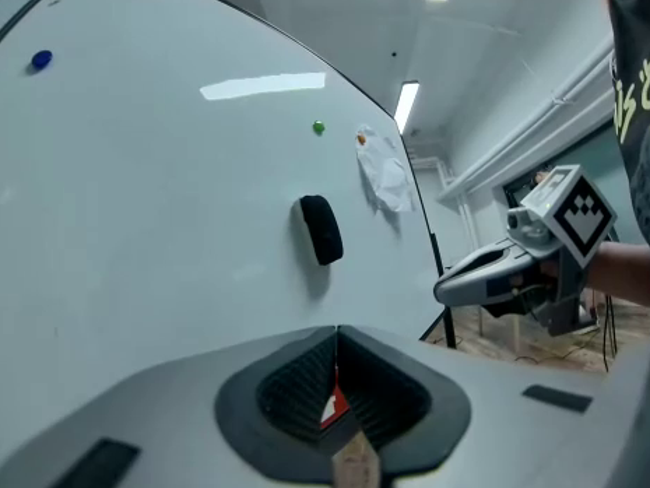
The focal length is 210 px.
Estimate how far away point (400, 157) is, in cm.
78.2
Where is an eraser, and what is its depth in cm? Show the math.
Pixel: (323, 230)
Edges: (312, 196), (333, 261)
Size in the image = √((333 - 312)² + (261 - 196)²) = 68 px
Real size ≈ 10.6 cm
Depth = focal length · real size / size in the image = 210 · 10.6 / 68 = 32.7 cm
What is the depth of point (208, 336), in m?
0.20
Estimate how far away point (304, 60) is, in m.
0.50
